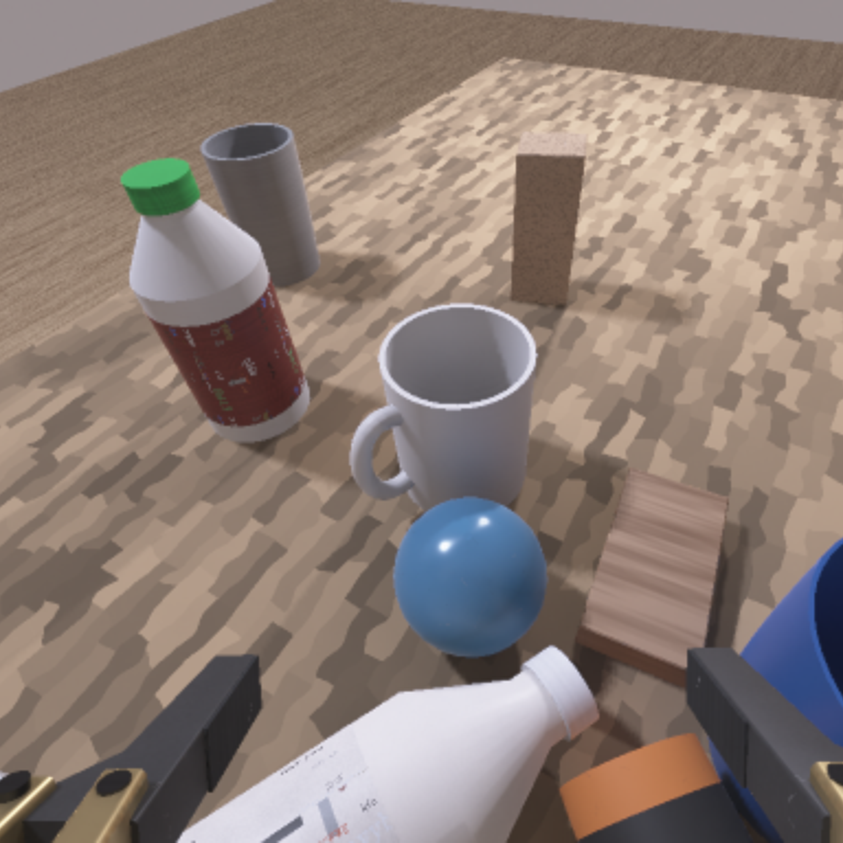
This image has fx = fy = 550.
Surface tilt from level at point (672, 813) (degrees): 1
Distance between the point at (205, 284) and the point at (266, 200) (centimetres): 16.5
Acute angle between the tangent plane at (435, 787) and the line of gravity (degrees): 79
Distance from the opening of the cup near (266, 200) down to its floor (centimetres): 10.0
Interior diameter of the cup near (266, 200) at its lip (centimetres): 6.0
